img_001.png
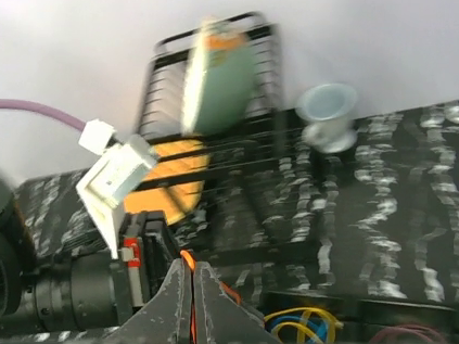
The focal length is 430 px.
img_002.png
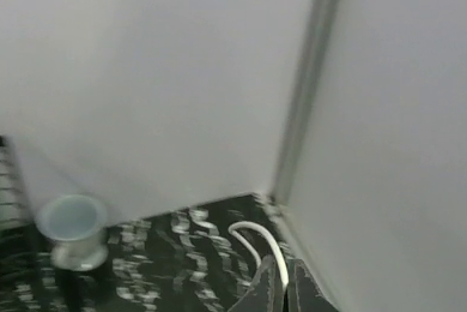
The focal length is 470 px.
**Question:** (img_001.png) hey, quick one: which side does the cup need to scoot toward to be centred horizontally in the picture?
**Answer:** Left

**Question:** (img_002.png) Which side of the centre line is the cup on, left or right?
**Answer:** Left

